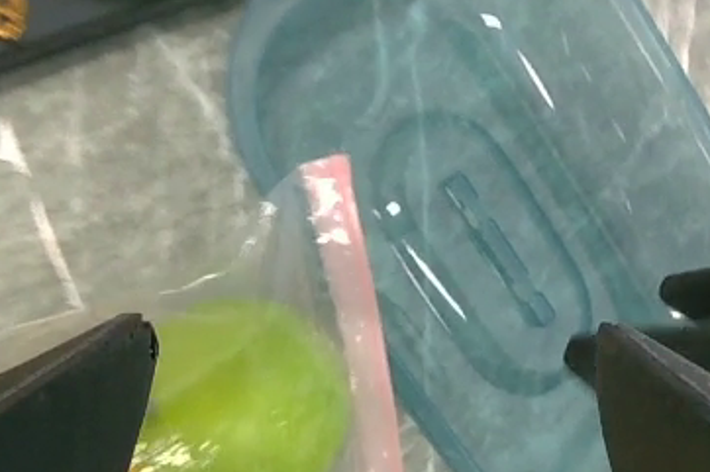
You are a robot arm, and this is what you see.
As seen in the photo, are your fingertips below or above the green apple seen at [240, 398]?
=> above
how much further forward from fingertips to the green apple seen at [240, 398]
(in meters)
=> about 0.042 meters
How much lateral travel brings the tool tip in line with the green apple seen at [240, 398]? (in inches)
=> 1.9 inches left
